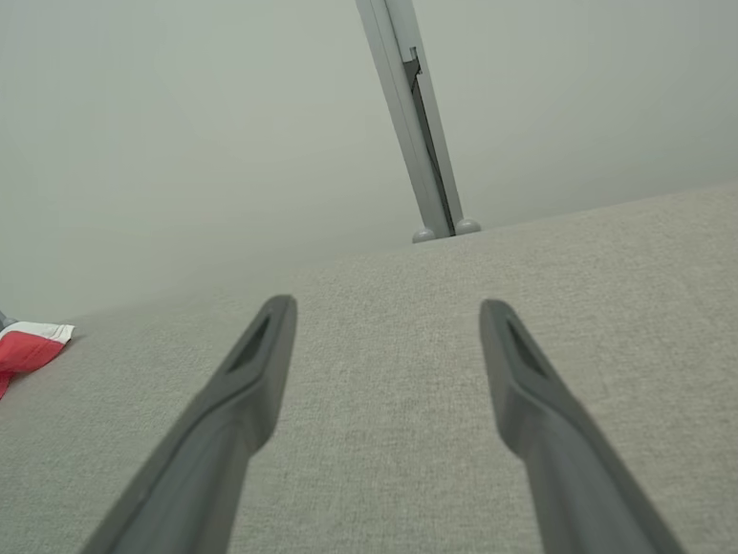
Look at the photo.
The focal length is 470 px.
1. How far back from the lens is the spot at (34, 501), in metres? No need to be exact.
0.30 m.
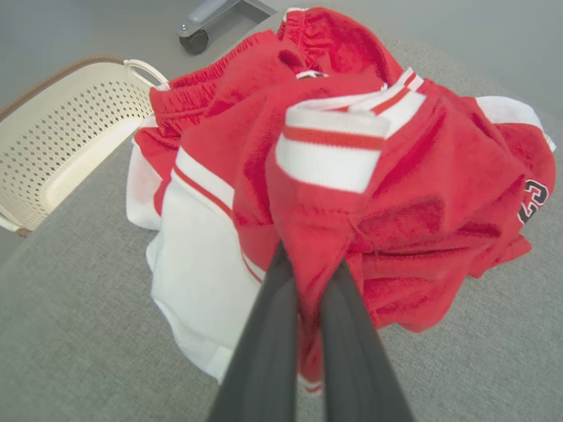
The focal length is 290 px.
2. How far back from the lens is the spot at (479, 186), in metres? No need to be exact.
0.11 m.
